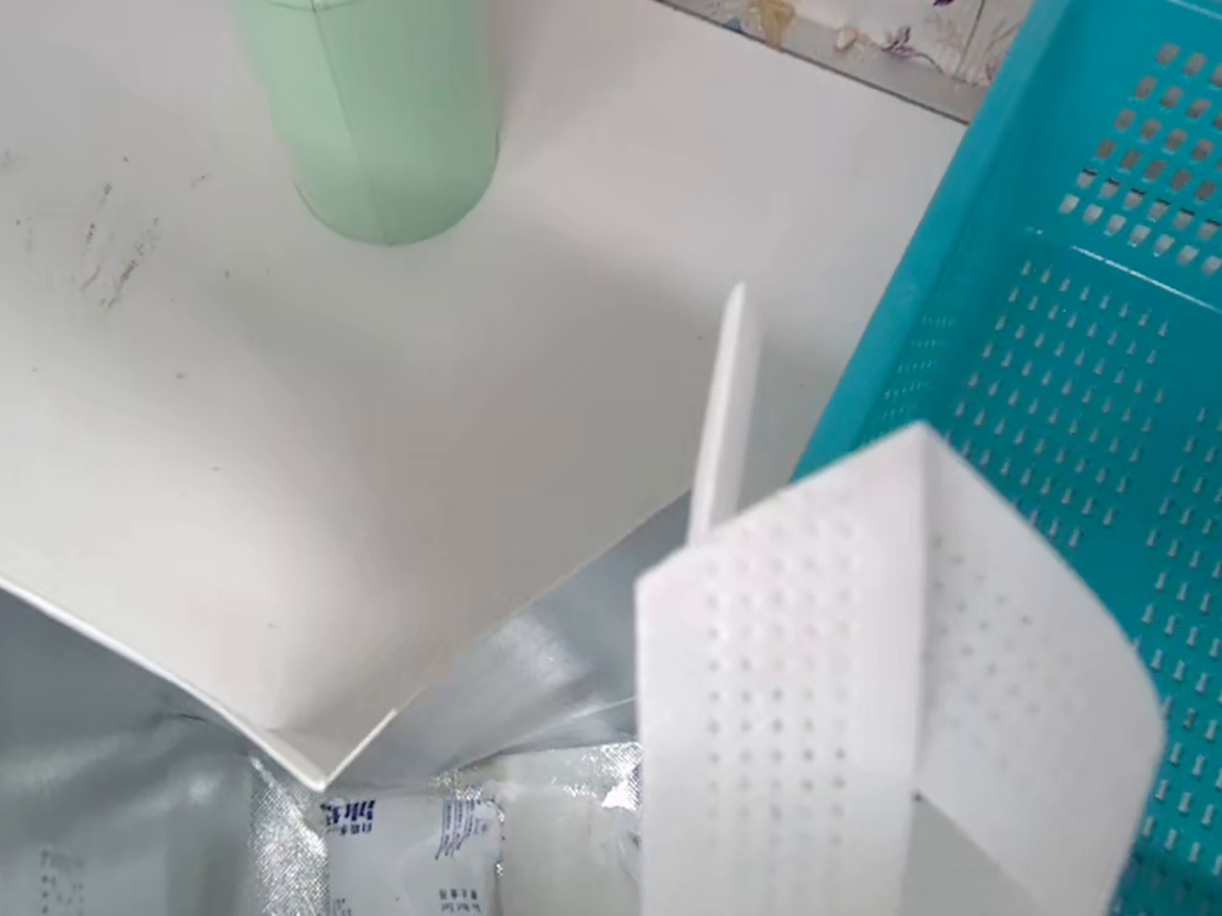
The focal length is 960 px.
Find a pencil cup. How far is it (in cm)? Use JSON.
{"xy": [358, 15], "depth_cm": 35.1}
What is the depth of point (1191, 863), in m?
0.365
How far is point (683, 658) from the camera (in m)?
0.102
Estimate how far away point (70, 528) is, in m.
0.442
